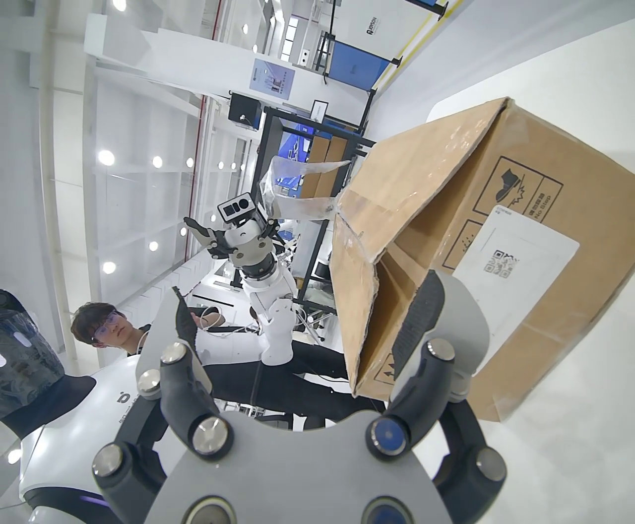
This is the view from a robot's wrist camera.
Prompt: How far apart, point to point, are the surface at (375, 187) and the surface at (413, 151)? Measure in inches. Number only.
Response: 2.3

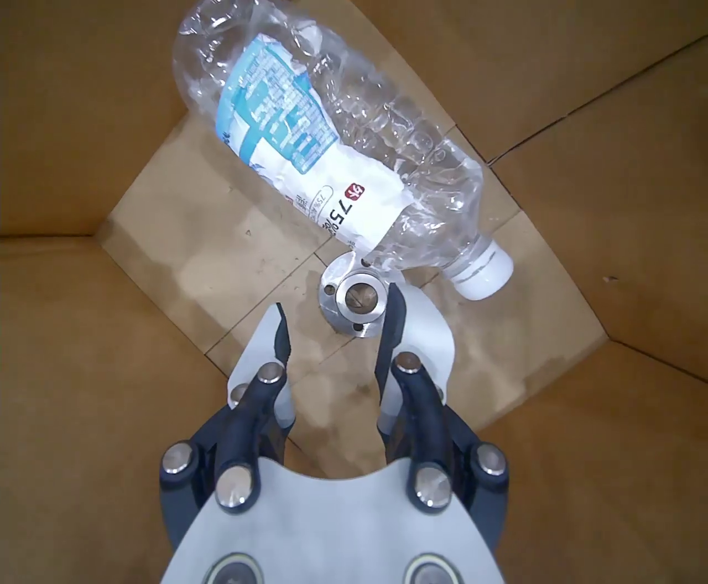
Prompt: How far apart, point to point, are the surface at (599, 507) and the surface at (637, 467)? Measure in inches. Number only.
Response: 1.0

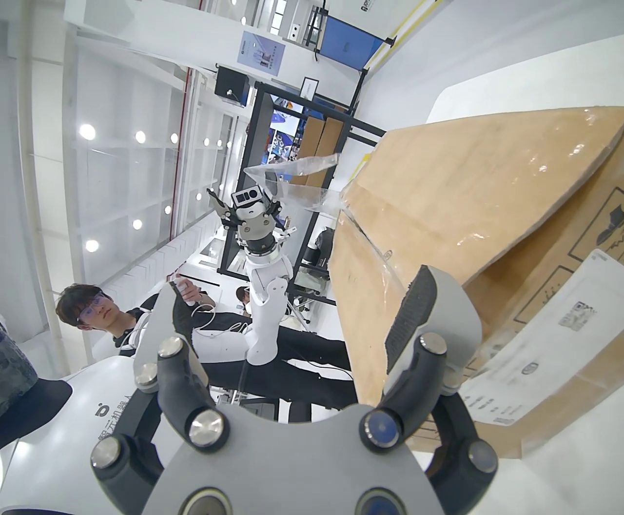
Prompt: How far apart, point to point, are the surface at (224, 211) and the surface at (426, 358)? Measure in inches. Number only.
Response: 15.9

